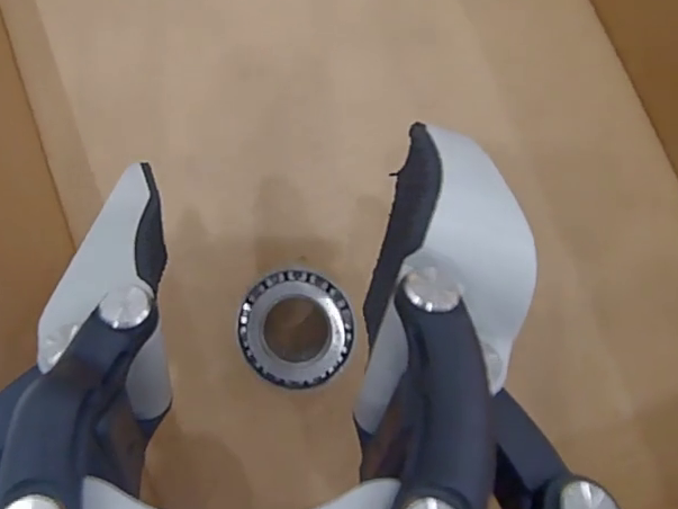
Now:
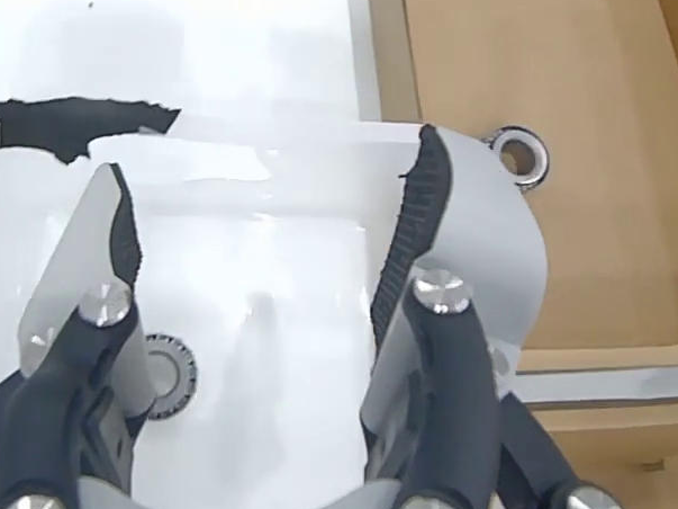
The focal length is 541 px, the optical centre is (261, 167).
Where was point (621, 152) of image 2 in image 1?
hidden
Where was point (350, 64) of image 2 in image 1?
hidden
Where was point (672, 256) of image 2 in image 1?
[630, 376]
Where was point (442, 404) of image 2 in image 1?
on the gripper
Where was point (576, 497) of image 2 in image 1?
on the gripper
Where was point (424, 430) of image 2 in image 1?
on the gripper
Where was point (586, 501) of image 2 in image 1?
on the gripper
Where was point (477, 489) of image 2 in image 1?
on the gripper
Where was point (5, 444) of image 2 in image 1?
on the gripper
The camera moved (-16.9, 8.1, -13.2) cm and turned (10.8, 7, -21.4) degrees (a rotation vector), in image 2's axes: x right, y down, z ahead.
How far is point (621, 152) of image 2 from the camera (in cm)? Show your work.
Match in image 1: hidden, so can't triangulate
Estimated depth ≈ 30.7 cm
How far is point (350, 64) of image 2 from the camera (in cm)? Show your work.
Match in image 1: hidden, so can't triangulate
Estimated depth ≈ 31.6 cm
